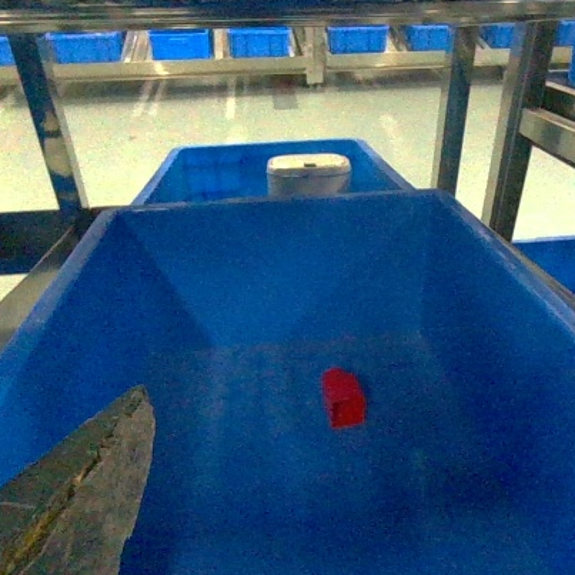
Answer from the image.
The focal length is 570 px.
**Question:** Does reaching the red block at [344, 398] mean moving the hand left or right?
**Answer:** Looks like left.

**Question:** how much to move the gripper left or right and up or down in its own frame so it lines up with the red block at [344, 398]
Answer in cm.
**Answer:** Go 1.2 centimetres left and 28.4 centimetres down.

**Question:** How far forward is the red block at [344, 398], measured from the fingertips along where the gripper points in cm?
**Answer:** 31.9 centimetres forward.

